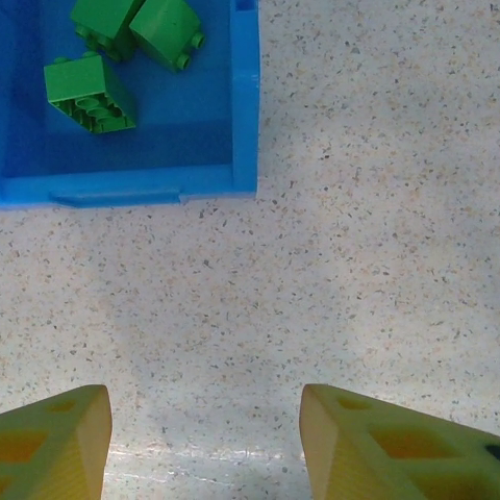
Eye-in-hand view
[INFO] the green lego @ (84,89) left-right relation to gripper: Left
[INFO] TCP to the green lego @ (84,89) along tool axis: 0.152 metres
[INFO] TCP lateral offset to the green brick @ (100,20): Left by 0.060 metres
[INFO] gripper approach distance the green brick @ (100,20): 0.205 metres
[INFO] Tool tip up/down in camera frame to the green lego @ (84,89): Up
